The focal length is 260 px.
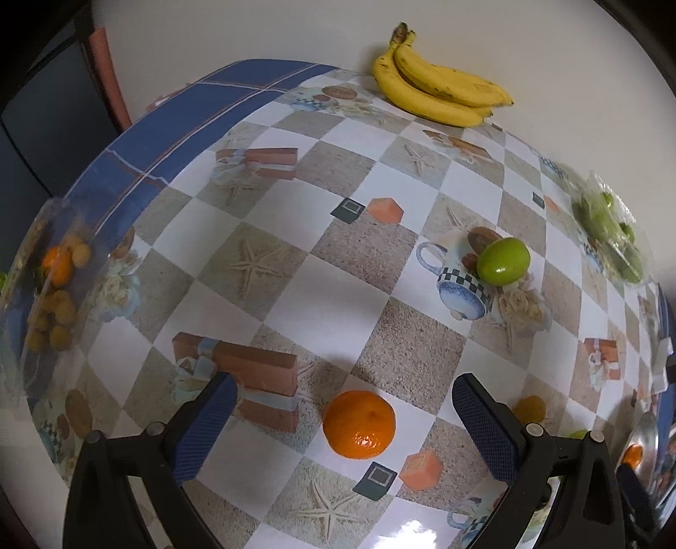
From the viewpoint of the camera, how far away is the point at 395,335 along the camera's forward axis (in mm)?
172

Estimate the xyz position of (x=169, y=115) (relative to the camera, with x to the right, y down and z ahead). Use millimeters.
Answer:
(-278, -294, 270)

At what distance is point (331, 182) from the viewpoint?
0.217 meters

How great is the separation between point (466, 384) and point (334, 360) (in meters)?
0.089

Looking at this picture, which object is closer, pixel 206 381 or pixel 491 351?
pixel 206 381

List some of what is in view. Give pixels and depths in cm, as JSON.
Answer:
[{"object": "loose orange", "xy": [359, 423], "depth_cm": 11.9}]

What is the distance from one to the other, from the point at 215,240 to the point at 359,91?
305 millimetres

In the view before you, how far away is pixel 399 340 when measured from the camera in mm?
171

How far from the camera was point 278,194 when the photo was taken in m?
0.208

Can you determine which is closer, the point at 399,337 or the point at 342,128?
the point at 399,337

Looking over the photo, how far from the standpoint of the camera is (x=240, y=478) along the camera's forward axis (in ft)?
0.422

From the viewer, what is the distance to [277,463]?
0.443 feet

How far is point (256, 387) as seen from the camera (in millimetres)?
152

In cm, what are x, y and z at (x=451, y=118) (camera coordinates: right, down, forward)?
(14.5, -23.8, 26.4)

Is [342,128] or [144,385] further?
[342,128]

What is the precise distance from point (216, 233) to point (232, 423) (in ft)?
0.480

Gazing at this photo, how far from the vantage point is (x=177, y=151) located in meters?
0.231

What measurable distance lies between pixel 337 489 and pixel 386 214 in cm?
20.9
